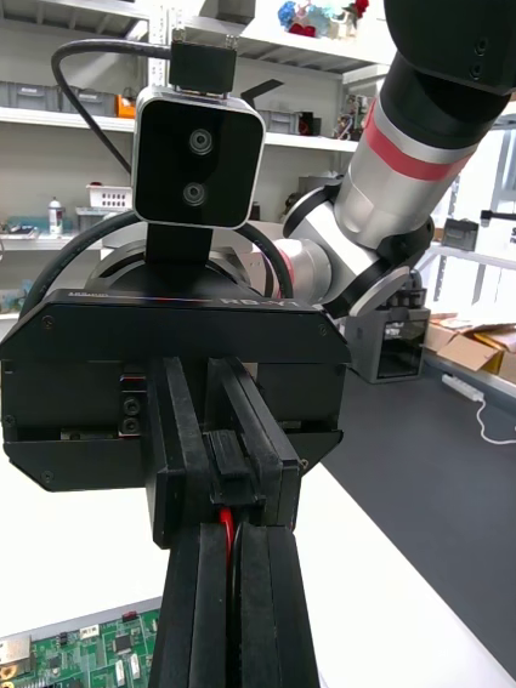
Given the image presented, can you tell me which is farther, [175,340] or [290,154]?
[290,154]

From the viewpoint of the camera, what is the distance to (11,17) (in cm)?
214.7

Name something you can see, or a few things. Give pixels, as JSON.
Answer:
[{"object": "red wire", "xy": [226, 519]}]

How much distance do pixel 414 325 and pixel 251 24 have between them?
2000mm

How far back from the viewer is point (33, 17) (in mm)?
2132

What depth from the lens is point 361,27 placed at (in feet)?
8.87

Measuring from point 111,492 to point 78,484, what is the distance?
0.59 meters

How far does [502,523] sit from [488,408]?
3.738 ft

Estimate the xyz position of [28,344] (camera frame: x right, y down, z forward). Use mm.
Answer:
(-71, 0, 144)

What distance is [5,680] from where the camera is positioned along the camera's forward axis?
11.47 inches

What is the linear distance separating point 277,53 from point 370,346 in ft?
5.94

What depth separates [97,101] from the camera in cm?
209.0

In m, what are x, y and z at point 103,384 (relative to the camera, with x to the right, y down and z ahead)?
(-0.051, 0.013, 0.156)

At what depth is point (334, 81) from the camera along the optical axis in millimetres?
2987

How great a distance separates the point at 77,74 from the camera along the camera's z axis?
7.537ft

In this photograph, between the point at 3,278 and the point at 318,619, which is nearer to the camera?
the point at 318,619

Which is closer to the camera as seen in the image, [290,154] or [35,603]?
[35,603]

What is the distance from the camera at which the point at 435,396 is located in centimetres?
307.1
